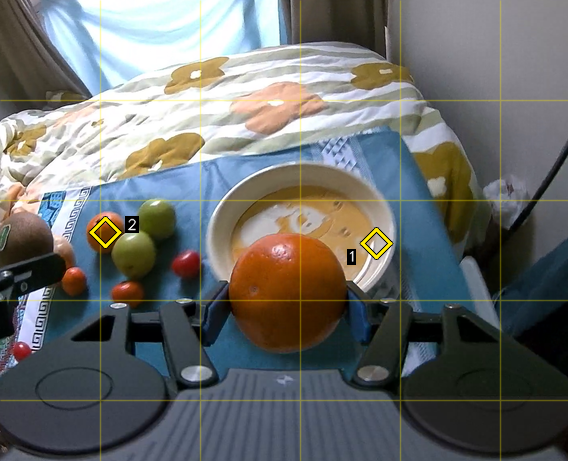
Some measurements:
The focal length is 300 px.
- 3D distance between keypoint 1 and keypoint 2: 32.9cm
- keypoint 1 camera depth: 31.2cm
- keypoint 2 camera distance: 33.7cm
